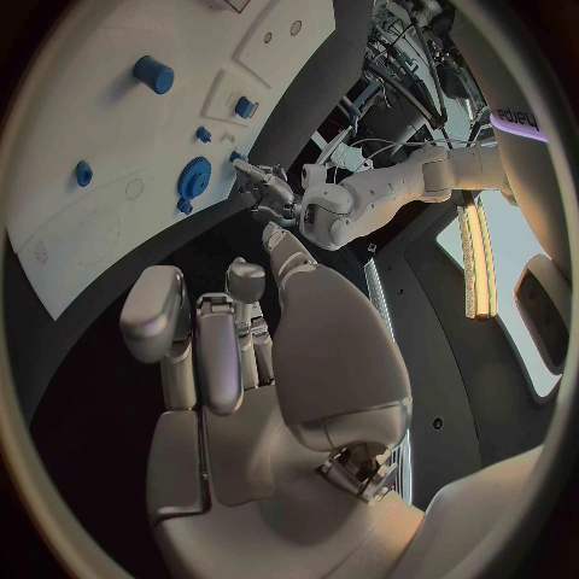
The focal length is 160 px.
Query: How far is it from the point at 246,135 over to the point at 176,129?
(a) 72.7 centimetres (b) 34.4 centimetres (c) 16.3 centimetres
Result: (c) 16.3 centimetres
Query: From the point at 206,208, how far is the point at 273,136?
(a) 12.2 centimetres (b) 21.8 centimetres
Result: (b) 21.8 centimetres
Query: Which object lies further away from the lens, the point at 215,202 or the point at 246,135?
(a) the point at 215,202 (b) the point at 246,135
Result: (a) the point at 215,202
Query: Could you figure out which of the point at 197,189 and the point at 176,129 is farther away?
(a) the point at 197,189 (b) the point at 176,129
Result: (a) the point at 197,189
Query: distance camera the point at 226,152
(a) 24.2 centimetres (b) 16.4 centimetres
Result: (a) 24.2 centimetres
